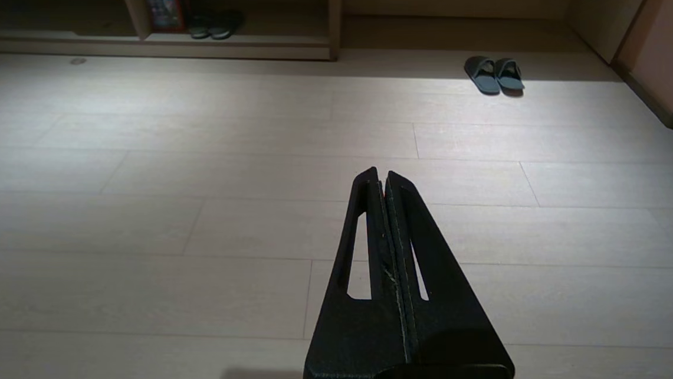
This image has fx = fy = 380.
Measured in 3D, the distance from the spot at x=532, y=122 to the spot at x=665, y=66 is 53 cm.
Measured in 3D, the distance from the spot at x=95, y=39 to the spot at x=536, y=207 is 182 cm.
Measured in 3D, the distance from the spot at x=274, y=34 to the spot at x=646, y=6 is 148 cm.
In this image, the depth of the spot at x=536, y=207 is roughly 102 cm.
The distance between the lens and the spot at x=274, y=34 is 168 cm.
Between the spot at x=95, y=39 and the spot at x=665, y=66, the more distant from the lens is the spot at x=95, y=39.
